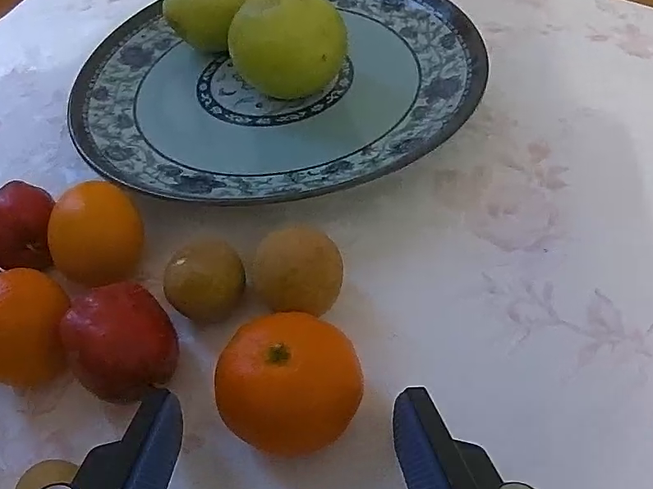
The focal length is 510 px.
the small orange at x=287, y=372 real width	1.4 in.
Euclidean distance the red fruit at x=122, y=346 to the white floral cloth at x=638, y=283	6.3 in.
